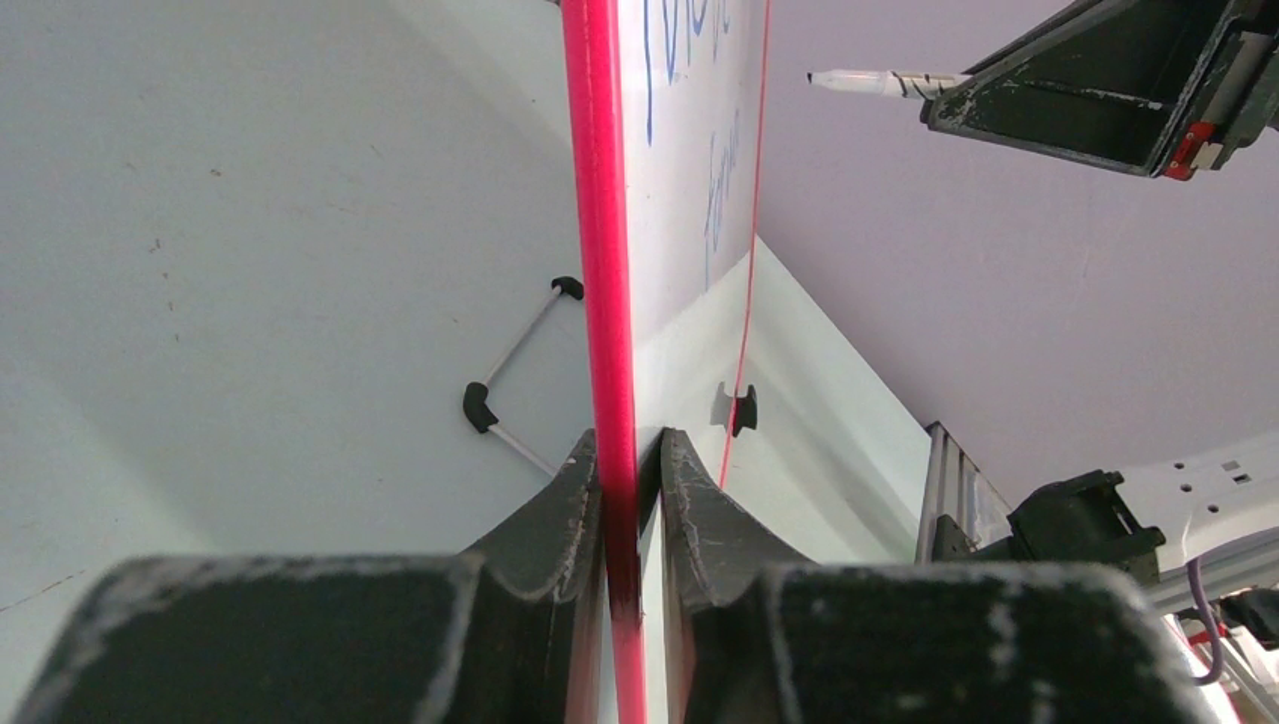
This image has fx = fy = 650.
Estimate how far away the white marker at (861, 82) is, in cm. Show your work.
Actual size: about 5.6 cm
Edge pixels: (808, 79), (948, 87)
Apparent size = sqrt((948 - 808)^2 + (87 - 79)^2) = 140 px
Distance from the camera = focal length * actual size / apparent size = 650 * 5.6 / 140 = 26.0 cm
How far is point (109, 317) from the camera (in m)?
0.23
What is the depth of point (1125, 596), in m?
0.04
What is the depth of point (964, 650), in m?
0.03
